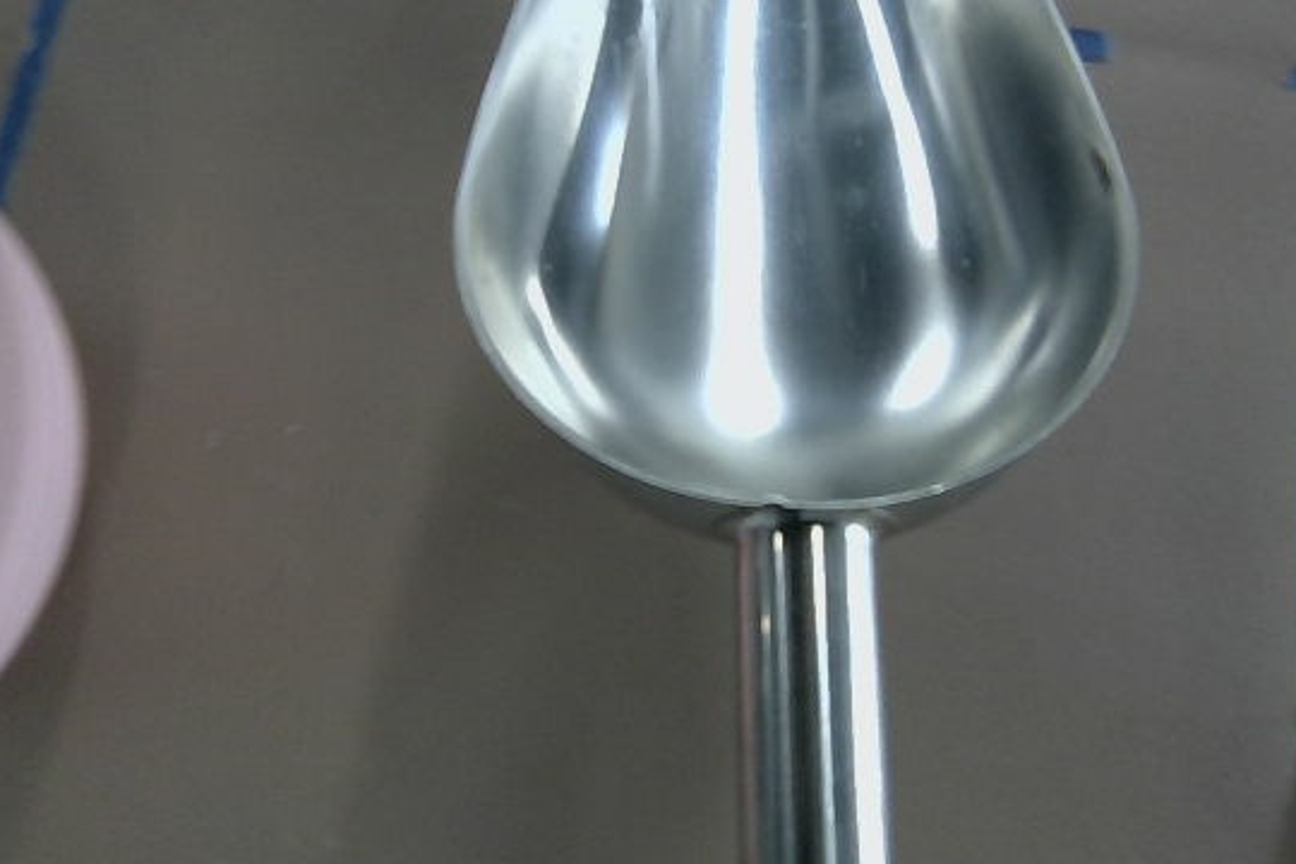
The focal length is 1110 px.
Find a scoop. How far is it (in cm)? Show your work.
Position in the image: (798, 224)
Edges: (571, 442), (1125, 189)
Span in the image = √((1125 − 571)² + (442 − 189)²) = 609 px
True span ≈ 9.3 cm
Depth = focal length × true span ÷ span in the image = 1110 × 9.3 ÷ 609 = 17.0 cm
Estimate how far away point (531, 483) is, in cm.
31.1
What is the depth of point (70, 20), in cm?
34.4
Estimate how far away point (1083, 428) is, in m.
0.308
